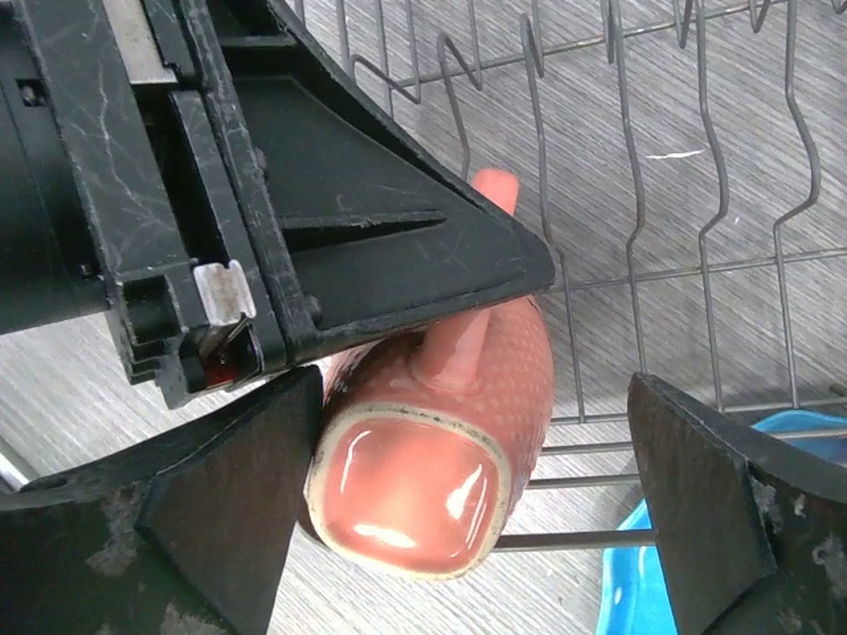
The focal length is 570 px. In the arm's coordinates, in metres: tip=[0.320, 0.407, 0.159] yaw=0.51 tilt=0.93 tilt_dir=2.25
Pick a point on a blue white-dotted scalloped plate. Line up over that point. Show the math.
Blue white-dotted scalloped plate: pixel (625, 581)
Going straight down, the gripper lands at: (470, 384)
Error right in the picture ~ 0.042 m
Error up in the picture ~ -0.100 m
Picture right, in the arm's axes = (cos(yaw), sin(yaw)) = (cos(0.51), sin(0.51)) = (0.873, 0.488)
Picture up, in the arm's axes = (-sin(yaw), cos(yaw)) = (-0.488, 0.873)
Move = error right * picture right + error up * picture up = 0.042 * (0.873, 0.488) + (-0.100) * (-0.488, 0.873) = (0.085, -0.067) m
New position = tip + move = (0.320, 0.407) + (0.085, -0.067) = (0.405, 0.340) m
Distance to move = sqrt(0.085**2 + (-0.067)**2) = 0.108 m
Lined up already (within 0.02 m)? 0.108 >= 0.02, so no
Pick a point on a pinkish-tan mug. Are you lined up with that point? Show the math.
Pinkish-tan mug: pixel (438, 410)
Going straight down, the gripper lands at: (470, 384)
Error right in the picture ~ -0.002 m
Error up in the picture ~ -0.004 m
Picture right, in the arm's axes = (cos(yaw), sin(yaw)) = (cos(0.51), sin(0.51)) = (0.873, 0.488)
Picture up, in the arm's axes = (-sin(yaw), cos(yaw)) = (-0.488, 0.873)
Move = error right * picture right + error up * picture up = -0.002 * (0.873, 0.488) + (-0.004) * (-0.488, 0.873) = (0.000, -0.004) m
New position = tip + move = (0.320, 0.407) + (0.000, -0.004) = (0.320, 0.403) m
Distance to move = sqrt(0.000**2 + (-0.004)**2) = 0.004 m
Lined up (within 0.02 m)? 0.004 < 0.02, so yes
